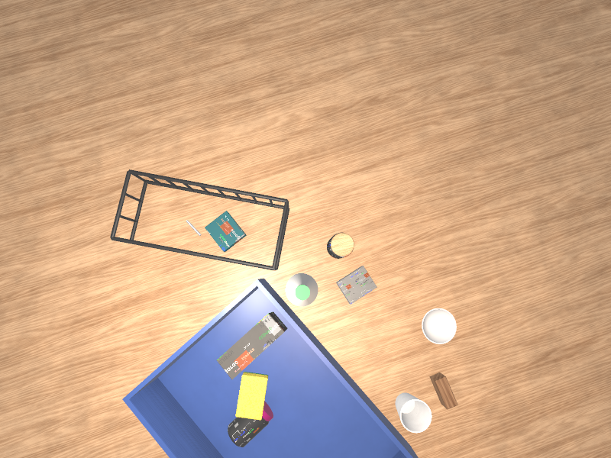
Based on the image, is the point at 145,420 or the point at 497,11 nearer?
the point at 145,420

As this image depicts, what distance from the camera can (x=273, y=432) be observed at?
954 mm

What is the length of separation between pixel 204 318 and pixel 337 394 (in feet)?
1.383

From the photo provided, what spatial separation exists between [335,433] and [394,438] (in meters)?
0.212

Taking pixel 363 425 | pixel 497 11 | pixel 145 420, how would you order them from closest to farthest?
pixel 145 420 → pixel 363 425 → pixel 497 11

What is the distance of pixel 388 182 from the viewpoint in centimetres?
104.9

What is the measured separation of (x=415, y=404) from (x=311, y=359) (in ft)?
1.009

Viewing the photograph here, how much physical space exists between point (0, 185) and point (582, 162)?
1.711 metres

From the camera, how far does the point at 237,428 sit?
0.896m

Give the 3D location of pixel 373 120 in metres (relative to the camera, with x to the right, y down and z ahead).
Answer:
(0.204, -0.325, 1.071)

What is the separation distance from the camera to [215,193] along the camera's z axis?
1.022 m

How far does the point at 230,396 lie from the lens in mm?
963

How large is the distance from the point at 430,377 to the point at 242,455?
54.7 centimetres

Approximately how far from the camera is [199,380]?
3.169ft

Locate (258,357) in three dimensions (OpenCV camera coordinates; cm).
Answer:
(-12.9, 35.3, 97.7)

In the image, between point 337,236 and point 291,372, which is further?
point 291,372

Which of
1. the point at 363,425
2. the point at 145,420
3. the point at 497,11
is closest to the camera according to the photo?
the point at 145,420

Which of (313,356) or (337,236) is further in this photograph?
(313,356)

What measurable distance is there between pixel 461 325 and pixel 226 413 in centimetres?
69.2

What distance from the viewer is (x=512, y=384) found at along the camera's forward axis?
0.987 m

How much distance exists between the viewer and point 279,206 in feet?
3.349

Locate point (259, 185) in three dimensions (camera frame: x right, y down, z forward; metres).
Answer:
(-0.135, -0.126, 1.039)

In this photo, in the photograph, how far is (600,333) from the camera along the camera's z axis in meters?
1.010
